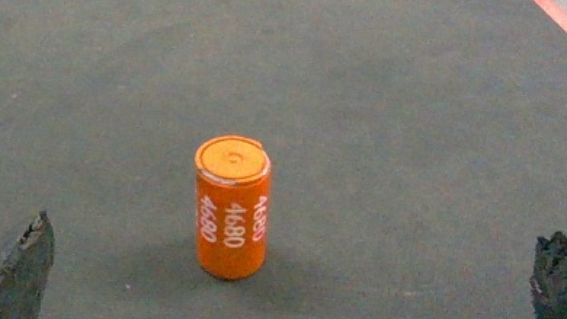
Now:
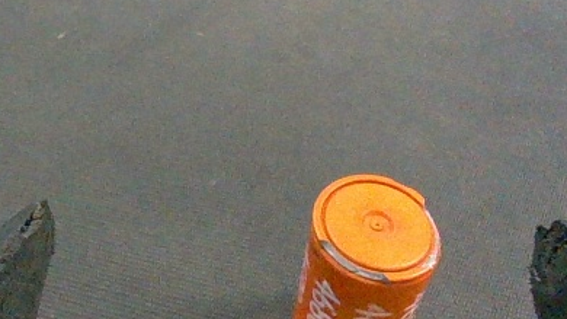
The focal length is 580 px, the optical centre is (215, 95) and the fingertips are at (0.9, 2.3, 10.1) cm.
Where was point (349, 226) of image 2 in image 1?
[217, 161]
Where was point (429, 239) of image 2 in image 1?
[263, 162]
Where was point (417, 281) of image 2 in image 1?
[257, 184]
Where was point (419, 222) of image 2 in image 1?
[257, 155]
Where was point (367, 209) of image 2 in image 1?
[227, 152]
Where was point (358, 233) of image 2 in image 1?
[222, 164]
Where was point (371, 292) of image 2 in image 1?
[231, 193]
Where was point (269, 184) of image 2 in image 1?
[178, 176]
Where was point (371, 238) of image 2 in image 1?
[230, 165]
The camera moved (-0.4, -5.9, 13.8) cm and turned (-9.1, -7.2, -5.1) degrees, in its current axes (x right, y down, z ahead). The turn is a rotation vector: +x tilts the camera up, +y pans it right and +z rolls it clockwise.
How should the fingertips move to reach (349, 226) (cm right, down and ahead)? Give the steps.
In image 1: (217, 161)
Lens distortion: small
Corrected for the turn = (217, 161) rotated by (9.1, 7.2, 5.1) degrees = (288, 72)
Parallax in y = 72 − 226 = -154 px
Pixels from centre = 72 − 95 = -23 px
Depth = (focal length × move down − pixels from centre × move ahead) ÷ parallax = (580 × (-5.9) − (-23) × 13.8) ÷ (-154) = (-3422 − (-317.4)) ÷ (-154) = -3104.6 ÷ (-154) = 20.2 cm
Right of the camera = (x − centre x) × depth ÷ focal length = (349 − 215) × 20.2 ÷ 580 = 4.7 cm
Down from the camera = (y − centre y) × depth ÷ focal length = (226 − 95) × 20.2 ÷ 580 = 4.6 cm
From the fingertips = (right, down, depth) − fingertips = (4.7, 4.6, 20.2) − (0.9, 2.3, 10.1) = (3.8, 2.3, 10.1) cm
Is that point where the fingertips would close? no
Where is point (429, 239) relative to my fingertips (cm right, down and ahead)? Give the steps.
In image 1: (263, 162)
Lens distortion: small
Corrected for the turn = (263, 162) rotated by (9.1, 7.2, 5.1) degrees = (335, 77)
Parallax in y = 77 − 239 = -162 px
Pixels from centre = 77 − 95 = -18 px
Depth = (focal length × move down − pixels from centre × move ahead) ÷ parallax = (580 × (-5.9) − (-18) × 13.8) ÷ (-162) = (-3422 − (-248.4)) ÷ (-162) = -3173.6 ÷ (-162) = 19.6 cm
Right of the camera = (x − centre x) × depth ÷ focal length = (429 − 215) × 19.6 ÷ 580 = 7.2 cm
Down from the camera = (y − centre y) × depth ÷ focal length = (239 − 95) × 19.6 ÷ 580 = 4.9 cm
From the fingertips = (right, down, depth) − fingertips = (7.2, 4.9, 19.6) − (0.9, 2.3, 10.1) = (6.3, 2.6, 9.5) cm
Is that point where the fingertips would close? no
